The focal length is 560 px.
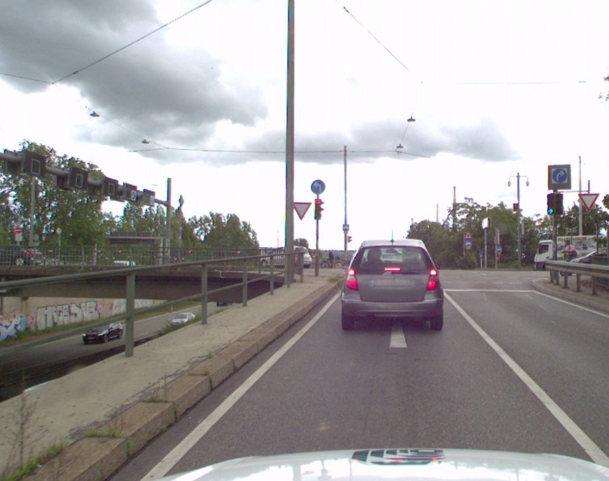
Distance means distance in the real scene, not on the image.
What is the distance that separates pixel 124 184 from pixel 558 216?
134 feet

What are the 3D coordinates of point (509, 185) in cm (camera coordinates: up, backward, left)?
(356, -3481, -1347)

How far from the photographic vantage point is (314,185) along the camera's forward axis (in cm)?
2273

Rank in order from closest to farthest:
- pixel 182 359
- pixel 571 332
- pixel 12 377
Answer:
1. pixel 182 359
2. pixel 571 332
3. pixel 12 377

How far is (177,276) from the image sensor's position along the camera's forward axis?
2570cm

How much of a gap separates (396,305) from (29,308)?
57.3 meters

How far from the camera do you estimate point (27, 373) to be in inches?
1504

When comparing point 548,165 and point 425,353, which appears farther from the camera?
point 548,165

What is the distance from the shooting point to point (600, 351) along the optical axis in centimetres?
708

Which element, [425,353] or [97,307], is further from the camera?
[97,307]

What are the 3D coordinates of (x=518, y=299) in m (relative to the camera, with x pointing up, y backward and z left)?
(-1.54, -14.01, -5.67)

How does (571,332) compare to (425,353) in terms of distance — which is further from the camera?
(571,332)

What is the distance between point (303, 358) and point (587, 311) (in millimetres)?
7479

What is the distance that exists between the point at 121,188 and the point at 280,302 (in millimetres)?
33852

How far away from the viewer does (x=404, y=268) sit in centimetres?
954

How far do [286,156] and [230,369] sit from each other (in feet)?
44.7

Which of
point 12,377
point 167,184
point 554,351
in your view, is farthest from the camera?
point 167,184

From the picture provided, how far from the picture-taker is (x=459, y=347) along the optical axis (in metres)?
7.63

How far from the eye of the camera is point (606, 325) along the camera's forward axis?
9.43 metres

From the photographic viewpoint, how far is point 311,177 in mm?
22686

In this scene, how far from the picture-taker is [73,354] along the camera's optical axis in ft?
152

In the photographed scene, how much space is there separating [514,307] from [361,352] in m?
6.39

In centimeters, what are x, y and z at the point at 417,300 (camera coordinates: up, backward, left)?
(-97, -898, -189)
